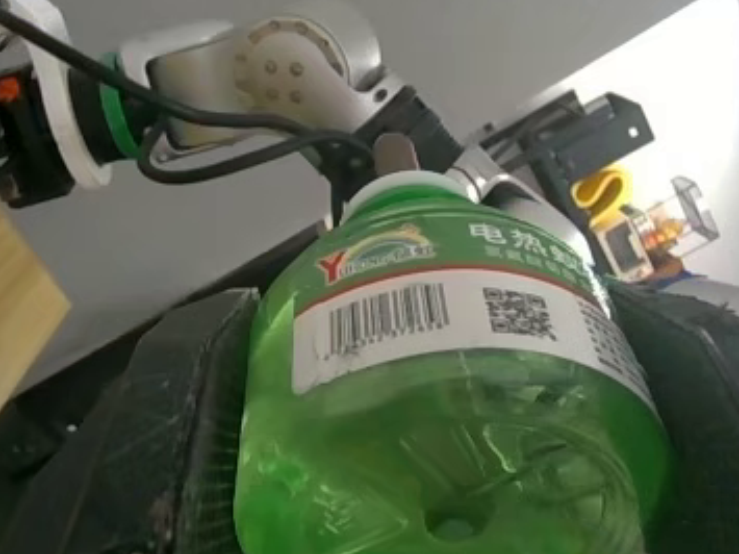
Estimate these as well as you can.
pixel (615, 315) camera distance: 8.5 centimeters.
pixel (494, 384) camera distance: 6.9 centimeters.
pixel (267, 417) camera distance: 7.5 centimeters.
pixel (569, 473) camera distance: 7.5 centimeters.
pixel (475, 388) camera distance: 6.9 centimeters.
pixel (138, 407) camera distance: 7.0 centimeters.
Euclidean distance pixel (267, 417) to pixel (138, 407): 1.2 centimeters.
pixel (629, 496) camera distance: 7.7 centimeters.
